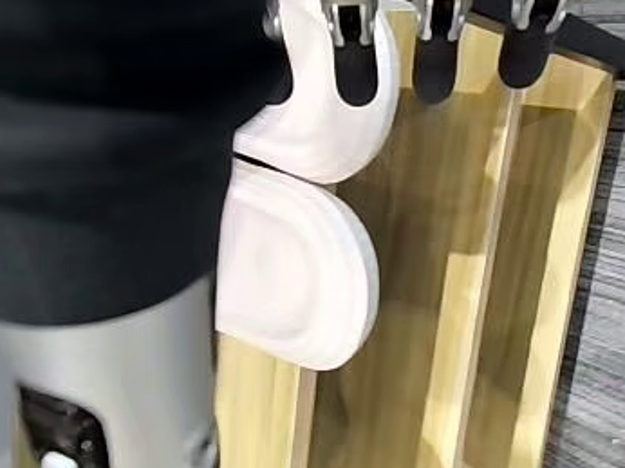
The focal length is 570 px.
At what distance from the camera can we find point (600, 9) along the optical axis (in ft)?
2.020

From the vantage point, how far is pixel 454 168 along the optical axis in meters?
0.441

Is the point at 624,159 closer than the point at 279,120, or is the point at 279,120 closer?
the point at 279,120

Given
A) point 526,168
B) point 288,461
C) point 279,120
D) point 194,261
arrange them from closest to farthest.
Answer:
point 194,261, point 279,120, point 288,461, point 526,168

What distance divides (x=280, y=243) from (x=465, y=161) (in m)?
0.198

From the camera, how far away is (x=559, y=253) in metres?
0.581

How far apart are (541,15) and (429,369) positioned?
1.250ft

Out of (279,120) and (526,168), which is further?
(526,168)

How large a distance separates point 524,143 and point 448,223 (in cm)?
19.4

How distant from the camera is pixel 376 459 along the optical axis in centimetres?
52.7

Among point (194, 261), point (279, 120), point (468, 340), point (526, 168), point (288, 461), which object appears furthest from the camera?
point (526, 168)

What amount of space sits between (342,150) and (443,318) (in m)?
0.244

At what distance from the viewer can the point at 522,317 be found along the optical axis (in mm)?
609

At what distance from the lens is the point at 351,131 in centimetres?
25.7

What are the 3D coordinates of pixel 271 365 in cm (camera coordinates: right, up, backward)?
(-2.5, -8.2, -35.6)

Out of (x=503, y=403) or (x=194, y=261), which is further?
(x=503, y=403)

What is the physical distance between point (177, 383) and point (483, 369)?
607 mm

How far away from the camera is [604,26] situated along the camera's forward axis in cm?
61.5

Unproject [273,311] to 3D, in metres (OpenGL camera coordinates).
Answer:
(-0.021, -0.043, -0.316)

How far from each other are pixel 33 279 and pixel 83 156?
20 millimetres

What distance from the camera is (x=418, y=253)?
470 millimetres

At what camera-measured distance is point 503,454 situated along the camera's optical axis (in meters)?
0.641

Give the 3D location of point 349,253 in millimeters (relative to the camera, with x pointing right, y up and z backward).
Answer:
(18, -9, -267)
